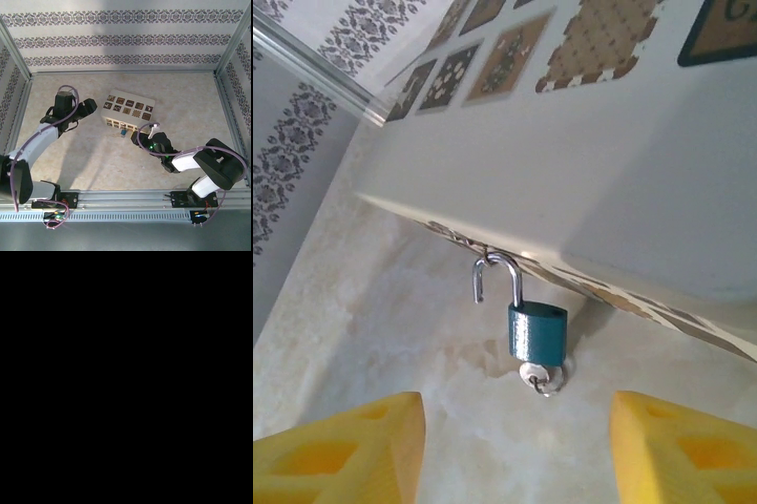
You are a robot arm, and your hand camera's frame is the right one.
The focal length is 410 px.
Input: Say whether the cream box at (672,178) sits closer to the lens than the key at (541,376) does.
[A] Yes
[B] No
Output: A
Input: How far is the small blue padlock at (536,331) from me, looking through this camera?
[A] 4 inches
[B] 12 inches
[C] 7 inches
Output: C
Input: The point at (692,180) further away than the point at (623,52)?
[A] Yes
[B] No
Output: B
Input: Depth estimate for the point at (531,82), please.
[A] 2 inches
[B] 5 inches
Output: B
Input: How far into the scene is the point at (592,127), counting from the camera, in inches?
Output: 4 inches
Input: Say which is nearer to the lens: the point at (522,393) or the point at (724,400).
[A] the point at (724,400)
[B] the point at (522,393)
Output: A
